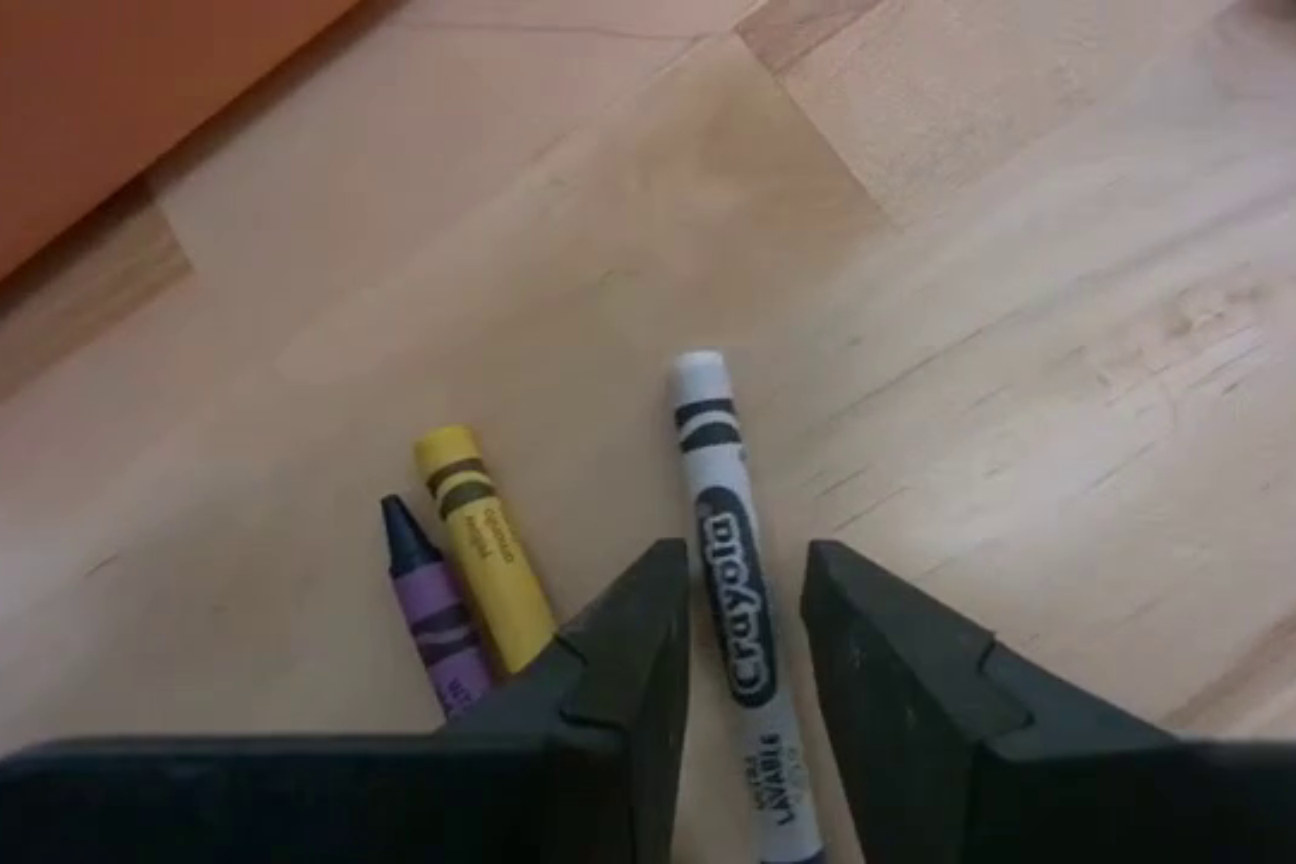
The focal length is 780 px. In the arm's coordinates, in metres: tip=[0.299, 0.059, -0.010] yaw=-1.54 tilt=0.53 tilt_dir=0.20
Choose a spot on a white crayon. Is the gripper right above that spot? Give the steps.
White crayon: at (733, 577)
Where the gripper would land: (753, 574)
Offset right in the image ≈ -0.003 m
Offset up in the image ≈ 0.000 m
Image right, in the arm's axes = (cos(yaw), sin(yaw)) = (cos(-1.54), sin(-1.54)) = (0.031, -1.000)
Image up, in the arm's axes = (-sin(yaw), cos(yaw)) = (1.000, 0.031)
Move = offset right × image right + offset up × image up = -0.003 × (0.031, -1.000) + 0.000 × (1.000, 0.031) = (0.000, 0.003) m
New position = tip + move = (0.299, 0.059) + (0.000, 0.003) = (0.299, 0.062) m
Length of the move = √(0.000² + 0.003²) = 0.003 m
Lined up (within 0.02 m)? 0.003 < 0.02, so yes
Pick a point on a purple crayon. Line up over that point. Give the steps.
Purple crayon: at (428, 610)
Where the gripper would land: (753, 574)
Offset right in the image ≈ -0.046 m
Offset up in the image ≈ -0.005 m
Image right, in the arm's axes = (cos(yaw), sin(yaw)) = (cos(-1.54), sin(-1.54)) = (0.031, -1.000)
Image up, in the arm's axes = (-sin(yaw), cos(yaw)) = (1.000, 0.031)
Move = offset right × image right + offset up × image up = -0.046 × (0.031, -1.000) + (-0.005) × (1.000, 0.031) = (-0.006, 0.046) m
New position = tip + move = (0.299, 0.059) + (-0.006, 0.046) = (0.293, 0.105) m
Length of the move = √((-0.006)² + 0.046²) = 0.046 m
Lined up to begin with (within 0.02 m)? 0.046 ≥ 0.02, so no
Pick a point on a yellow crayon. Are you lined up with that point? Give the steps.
Yellow crayon: at (483, 541)
Where the gripper would land: (753, 574)
Offset right in the image ≈ -0.038 m
Offset up in the image ≈ 0.005 m
Image right, in the arm's axes = (cos(yaw), sin(yaw)) = (cos(-1.54), sin(-1.54)) = (0.031, -1.000)
Image up, in the arm's axes = (-sin(yaw), cos(yaw)) = (1.000, 0.031)
Move = offset right × image right + offset up × image up = -0.038 × (0.031, -1.000) + 0.005 × (1.000, 0.031) = (0.004, 0.038) m
New position = tip + move = (0.299, 0.059) + (0.004, 0.038) = (0.303, 0.097) m
Length of the move = √(0.004² + 0.038²) = 0.038 m
Lined up (within 0.02 m)? 0.038 ≥ 0.02, so no
